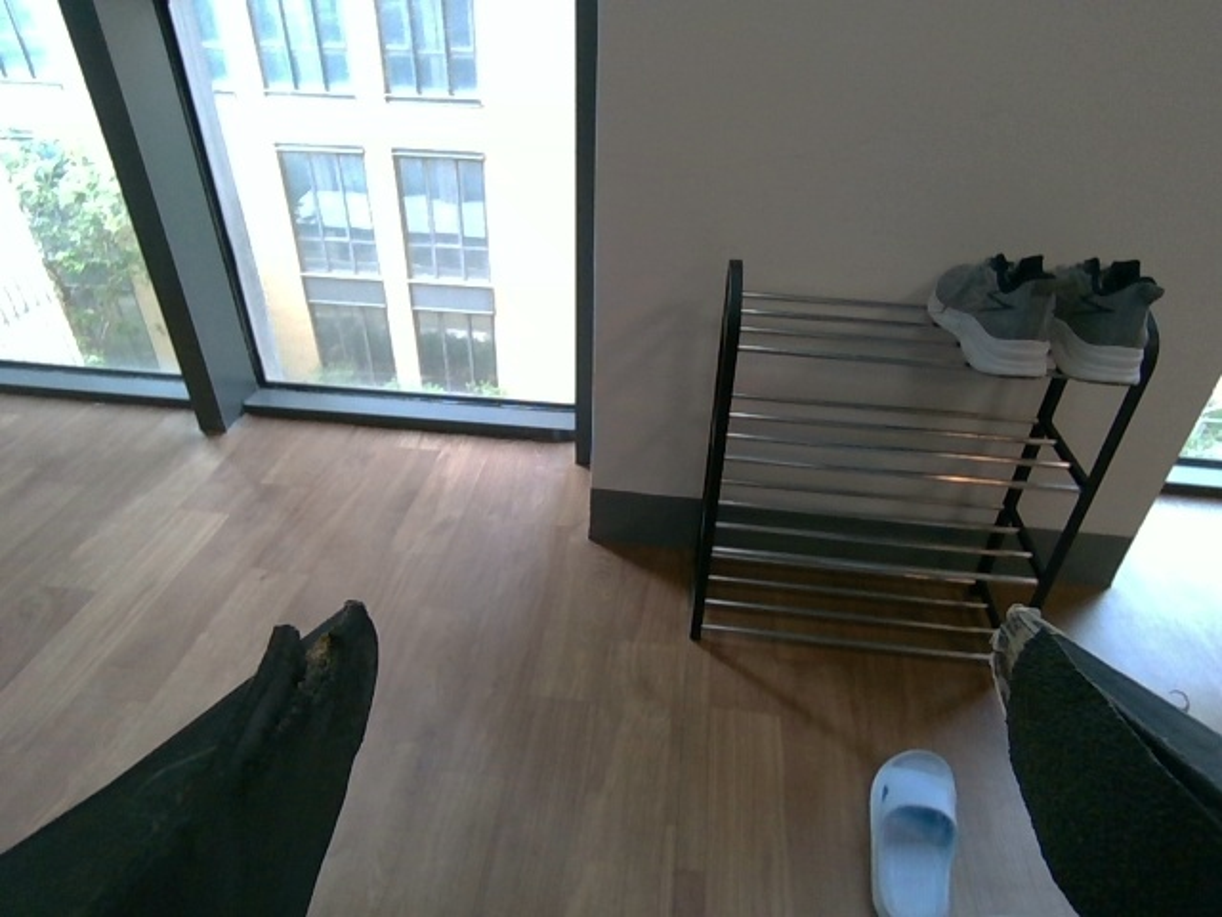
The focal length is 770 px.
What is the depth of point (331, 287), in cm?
151.3
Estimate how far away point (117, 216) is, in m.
1.46
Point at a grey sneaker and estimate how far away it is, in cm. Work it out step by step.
Pixel: (995, 304)
Edges: (930, 311), (1048, 317)
Apparent size = sqrt((1048 - 930)^2 + (317 - 311)^2) = 118 px
Actual size ≈ 13.3 cm
Distance = focal length * actual size / apparent size = 770 * 13.3 / 118 = 86.8 cm
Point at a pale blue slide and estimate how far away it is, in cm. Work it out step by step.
Pixel: (913, 830)
Edges: (871, 833), (955, 833)
Apparent size = 955 - 871 = 84 px
Actual size ≈ 8.3 cm
Distance = focal length * actual size / apparent size = 770 * 8.3 / 84 = 76.1 cm
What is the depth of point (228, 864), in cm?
6.8
